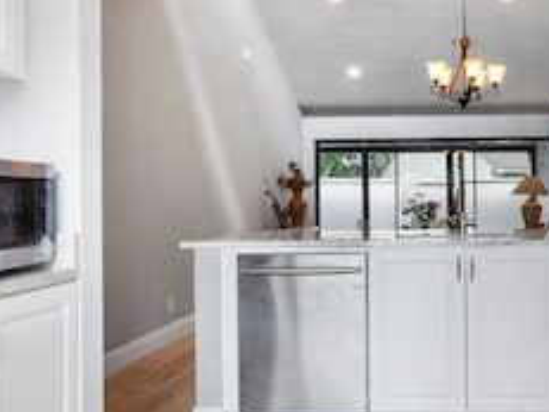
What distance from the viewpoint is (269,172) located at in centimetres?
884

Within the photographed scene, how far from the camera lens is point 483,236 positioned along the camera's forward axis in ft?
11.6

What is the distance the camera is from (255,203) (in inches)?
332

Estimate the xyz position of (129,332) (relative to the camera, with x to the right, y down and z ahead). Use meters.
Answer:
(-0.92, 0.84, 5.38)

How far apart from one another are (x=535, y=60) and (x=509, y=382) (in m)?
5.65

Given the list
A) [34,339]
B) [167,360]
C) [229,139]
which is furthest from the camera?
[229,139]

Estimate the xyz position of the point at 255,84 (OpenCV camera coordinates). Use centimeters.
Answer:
(-16, -129, 826)

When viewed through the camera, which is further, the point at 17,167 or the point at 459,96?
the point at 459,96

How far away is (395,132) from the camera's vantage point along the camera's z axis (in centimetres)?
979

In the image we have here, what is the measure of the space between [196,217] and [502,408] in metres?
3.76

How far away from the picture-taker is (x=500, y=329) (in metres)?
3.44

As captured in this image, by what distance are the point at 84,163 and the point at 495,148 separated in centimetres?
799

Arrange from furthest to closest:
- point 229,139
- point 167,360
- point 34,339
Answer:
point 229,139
point 167,360
point 34,339

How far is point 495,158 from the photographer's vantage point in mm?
9644

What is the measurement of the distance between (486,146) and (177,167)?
191 inches

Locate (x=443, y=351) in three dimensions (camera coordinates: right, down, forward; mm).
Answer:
(802, 688, 3520)

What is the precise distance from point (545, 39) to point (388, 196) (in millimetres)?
3093

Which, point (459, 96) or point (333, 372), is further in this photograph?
point (459, 96)

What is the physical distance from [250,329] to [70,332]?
4.78ft

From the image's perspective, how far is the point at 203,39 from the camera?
6.89 m

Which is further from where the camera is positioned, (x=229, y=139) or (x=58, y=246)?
(x=229, y=139)

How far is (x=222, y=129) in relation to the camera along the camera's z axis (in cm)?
737

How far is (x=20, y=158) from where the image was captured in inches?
96.2
